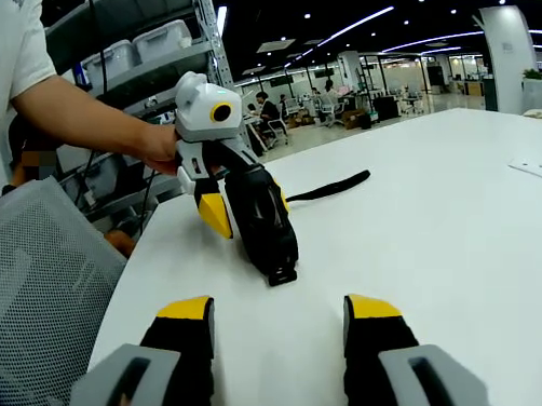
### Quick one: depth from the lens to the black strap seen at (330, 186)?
29.4 centimetres

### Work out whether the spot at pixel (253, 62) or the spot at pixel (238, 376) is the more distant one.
the spot at pixel (253, 62)

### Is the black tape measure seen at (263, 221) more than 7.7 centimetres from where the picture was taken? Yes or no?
yes

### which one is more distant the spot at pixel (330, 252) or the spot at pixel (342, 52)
the spot at pixel (342, 52)

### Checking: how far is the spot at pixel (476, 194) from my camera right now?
18.3 centimetres

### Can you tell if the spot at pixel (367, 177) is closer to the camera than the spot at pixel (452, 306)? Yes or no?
no

